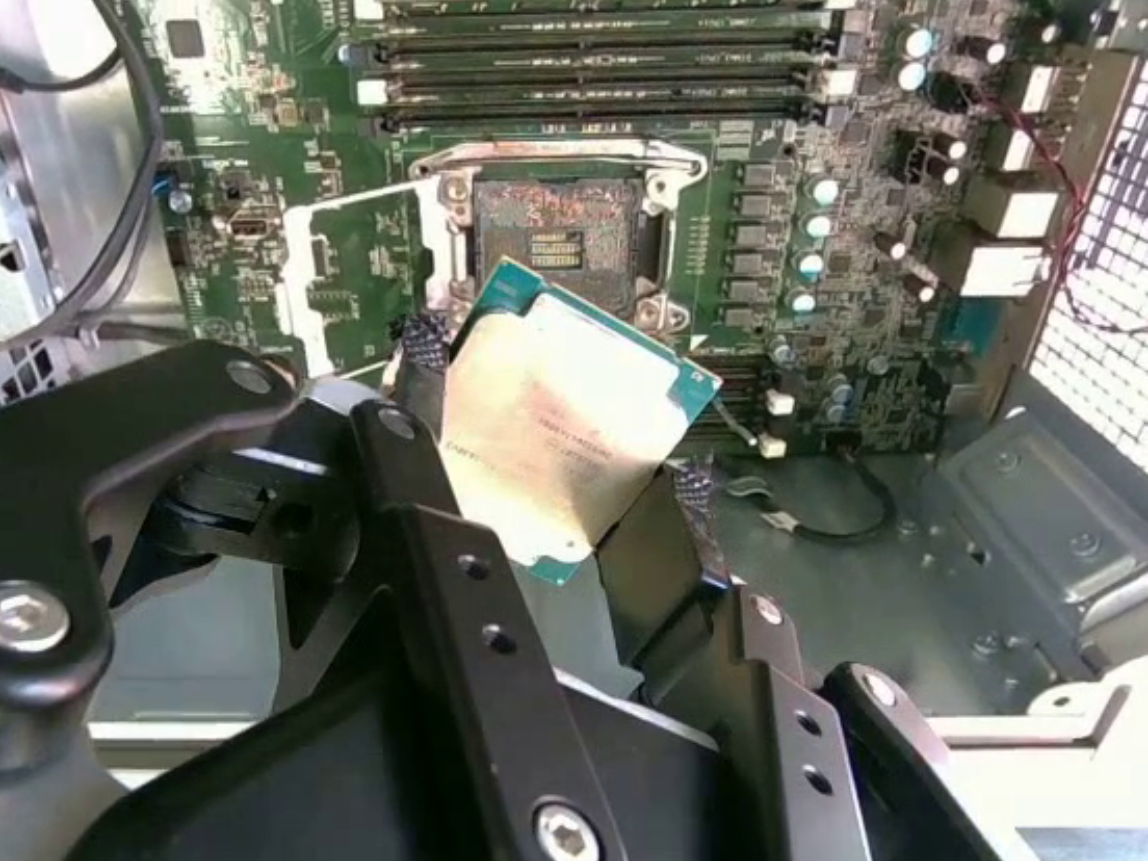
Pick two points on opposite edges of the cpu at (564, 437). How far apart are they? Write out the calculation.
Real size ≈ 4.1 cm
Endpoints: (447, 369), (646, 485)
Size in pixels = √((646 - 447)² + (485 - 369)²) = 230 px
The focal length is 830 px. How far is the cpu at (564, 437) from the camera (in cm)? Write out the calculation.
Depth = focal length × real size / size in pixels = 830 × 4.1 / 230 = 14.8 cm
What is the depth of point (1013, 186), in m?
0.263
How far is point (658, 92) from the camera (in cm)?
26.9
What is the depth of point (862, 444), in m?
0.345
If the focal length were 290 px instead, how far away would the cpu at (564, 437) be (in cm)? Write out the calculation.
Depth = focal length × real size / size in pixels = 290 × 4.1 / 230 = 5.2 cm
